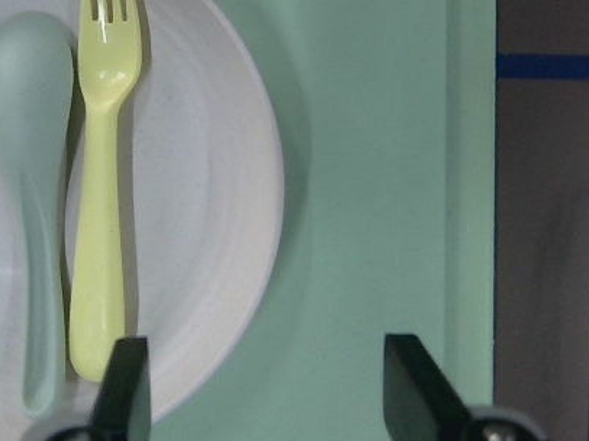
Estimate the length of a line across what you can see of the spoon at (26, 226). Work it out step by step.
Physical span: about 15.4 cm
Endpoints: (26, 12), (26, 412)
Apparent span = 412 - 12 = 400 px
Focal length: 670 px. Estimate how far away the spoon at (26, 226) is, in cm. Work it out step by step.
Depth = focal length * physical span / apparent span = 670 * 15.4 / 400 = 25.8 cm
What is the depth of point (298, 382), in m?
0.267
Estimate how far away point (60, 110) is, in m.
0.255
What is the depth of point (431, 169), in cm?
26.8
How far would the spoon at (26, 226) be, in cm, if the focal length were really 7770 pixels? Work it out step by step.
Depth = focal length * physical span / apparent span = 7770 * 15.4 / 400 = 299.1 cm
